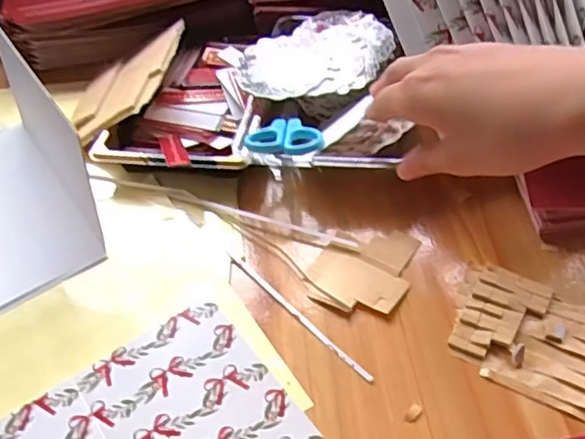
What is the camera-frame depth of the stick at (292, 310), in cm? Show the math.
Edges: (228, 255), (374, 382)
Physical size across the line of sight ≈ 11.2 cm
Size in pixels = √((374 - 228)² + (382 - 255)²) = 194 px
Focal length ≈ 570 px
Distance from the camera = focal length × physical size / size in pixels = 570 × 11.2 / 194 = 32.9 cm
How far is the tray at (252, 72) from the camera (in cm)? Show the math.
Edges: (101, 134), (409, 129)
Physical size across the line of sight ≈ 22.5 cm
Size in pixels = √((409 - 101)² + (134 - 129)²) = 308 px
Distance from the camera = focal length × physical size / size in pixels = 570 × 22.5 / 308 = 41.6 cm
